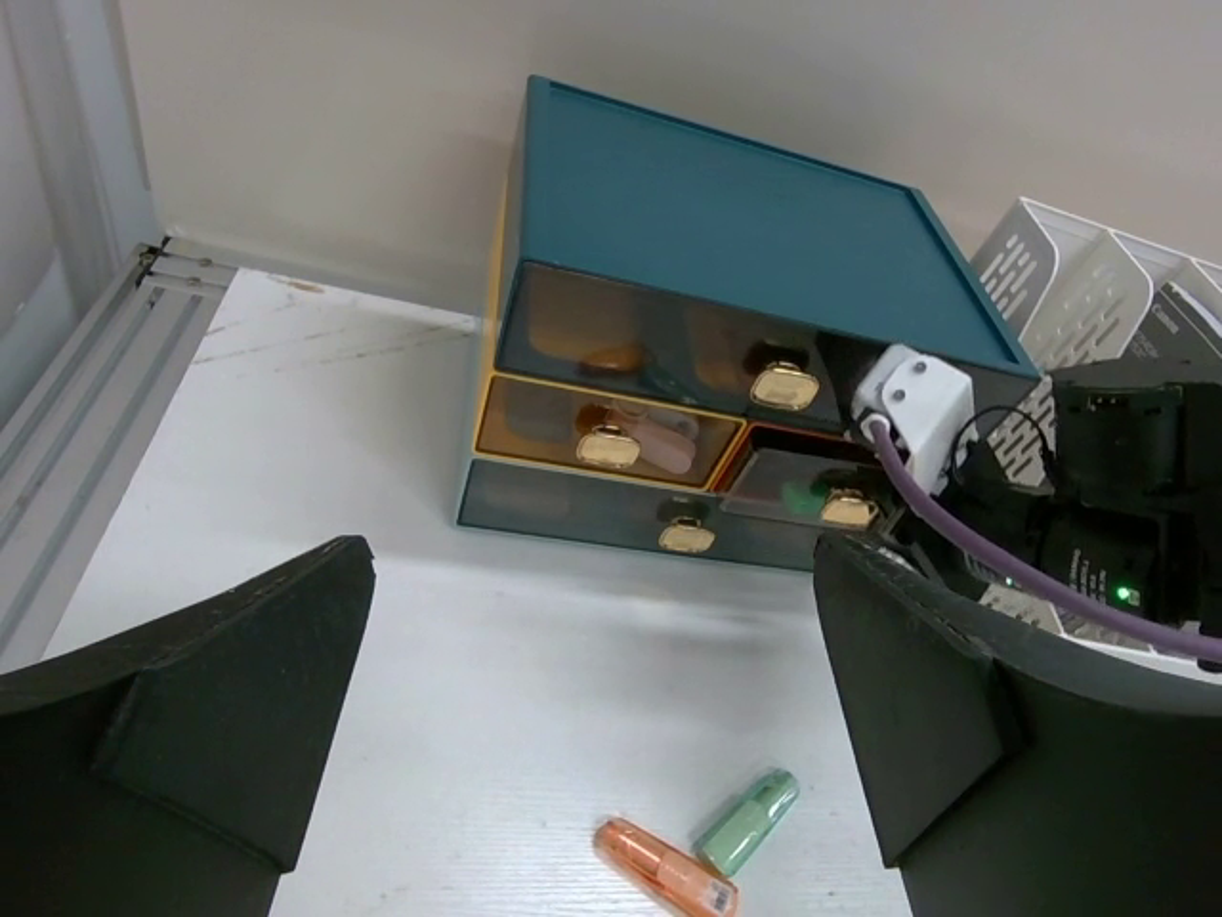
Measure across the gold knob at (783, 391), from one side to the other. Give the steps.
Physical size ≈ 2.8 cm
Edges: (775, 408), (797, 365)
Apparent size = √((797 − 775)² + (408 − 365)²) = 48 px
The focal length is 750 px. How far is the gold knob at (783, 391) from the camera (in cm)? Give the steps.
Depth = focal length × physical size / apparent size = 750 × 2.8 / 48 = 43.8 cm
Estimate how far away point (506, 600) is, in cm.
50.8
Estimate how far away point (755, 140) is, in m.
0.560
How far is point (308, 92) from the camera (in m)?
0.575
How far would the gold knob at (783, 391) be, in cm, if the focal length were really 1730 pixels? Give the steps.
Depth = focal length × physical size / apparent size = 1730 × 2.8 / 48 = 100.9 cm
